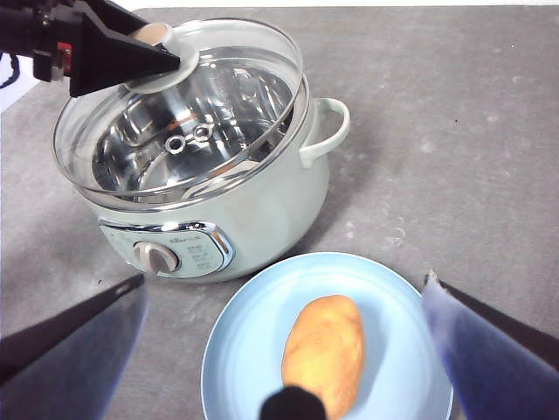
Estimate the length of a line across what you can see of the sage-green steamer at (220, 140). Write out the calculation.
Actual span ≈ 23.0 cm
Edge pixels: (103, 235), (304, 73)
Span in the image = √((304 − 103)² + (235 − 73)²) = 258 px
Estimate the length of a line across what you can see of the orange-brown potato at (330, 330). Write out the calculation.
Actual span ≈ 7.7 cm
Edge pixels: (315, 395), (339, 294)
Span in the image = √((339 − 315)² + (395 − 294)²) = 104 px
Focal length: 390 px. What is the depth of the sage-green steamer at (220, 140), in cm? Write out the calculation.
Distance = focal length × actual span / span in the image = 390 × 23.0 / 258 = 34.8 cm
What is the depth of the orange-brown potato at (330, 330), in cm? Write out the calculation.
Distance = focal length × actual span / span in the image = 390 × 7.7 / 104 = 28.9 cm
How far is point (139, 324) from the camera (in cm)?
9.3
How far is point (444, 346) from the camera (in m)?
0.09
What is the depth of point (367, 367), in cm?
32.7
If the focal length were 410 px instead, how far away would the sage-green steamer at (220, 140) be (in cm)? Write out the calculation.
Distance = focal length × actual span / span in the image = 410 × 23.0 / 258 = 36.6 cm
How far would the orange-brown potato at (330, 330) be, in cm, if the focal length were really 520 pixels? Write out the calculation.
Distance = focal length × actual span / span in the image = 520 × 7.7 / 104 = 38.5 cm
